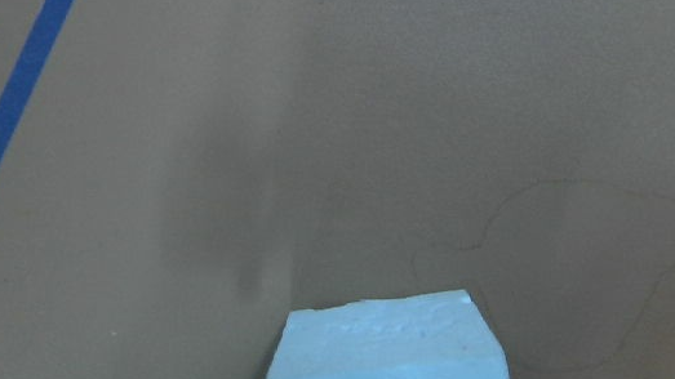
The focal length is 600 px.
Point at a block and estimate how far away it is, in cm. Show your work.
Position in the image: (413, 356)
Opposite edges: (276, 352), (502, 352)
Apparent size = 502 - 276 = 226 px
Real size ~ 6.3 cm
Depth = focal length * real size / apparent size = 600 * 6.3 / 226 = 16.7 cm
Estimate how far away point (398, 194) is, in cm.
21.2
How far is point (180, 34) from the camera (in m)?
0.216
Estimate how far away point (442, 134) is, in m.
0.212
